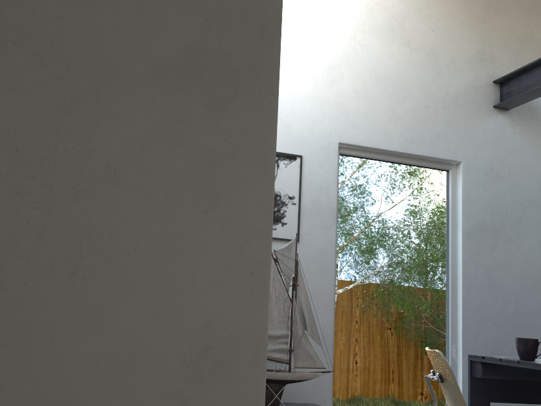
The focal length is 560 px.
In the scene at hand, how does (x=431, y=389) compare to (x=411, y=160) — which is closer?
(x=431, y=389)

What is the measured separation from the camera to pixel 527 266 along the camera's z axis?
14.4ft

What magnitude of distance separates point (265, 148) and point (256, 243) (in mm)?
297

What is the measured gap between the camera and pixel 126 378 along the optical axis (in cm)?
148

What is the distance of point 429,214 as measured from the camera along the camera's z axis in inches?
167

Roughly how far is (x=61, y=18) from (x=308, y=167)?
7.99ft

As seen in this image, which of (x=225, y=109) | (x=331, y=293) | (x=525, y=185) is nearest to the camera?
(x=225, y=109)

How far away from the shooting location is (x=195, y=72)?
67.3 inches

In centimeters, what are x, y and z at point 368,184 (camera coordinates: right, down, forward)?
(68, -12, 411)

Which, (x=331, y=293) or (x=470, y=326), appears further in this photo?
(x=470, y=326)

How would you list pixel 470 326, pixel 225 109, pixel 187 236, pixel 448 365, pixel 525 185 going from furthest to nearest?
pixel 525 185, pixel 470 326, pixel 448 365, pixel 225 109, pixel 187 236

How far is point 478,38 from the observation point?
4569 mm

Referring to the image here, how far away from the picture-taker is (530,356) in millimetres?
2952

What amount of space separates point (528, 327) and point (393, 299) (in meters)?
1.05

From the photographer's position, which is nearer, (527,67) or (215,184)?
(215,184)

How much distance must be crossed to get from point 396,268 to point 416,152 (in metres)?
0.84

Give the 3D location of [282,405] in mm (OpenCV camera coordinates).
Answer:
(57, 1188, 3273)

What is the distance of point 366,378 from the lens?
12.6 feet

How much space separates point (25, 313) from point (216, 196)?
0.64 m

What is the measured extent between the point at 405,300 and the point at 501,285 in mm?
740

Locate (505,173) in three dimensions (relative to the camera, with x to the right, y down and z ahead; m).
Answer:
(1.71, -0.21, 4.45)

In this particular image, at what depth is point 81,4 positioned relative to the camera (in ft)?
5.29

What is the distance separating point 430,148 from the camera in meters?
4.24
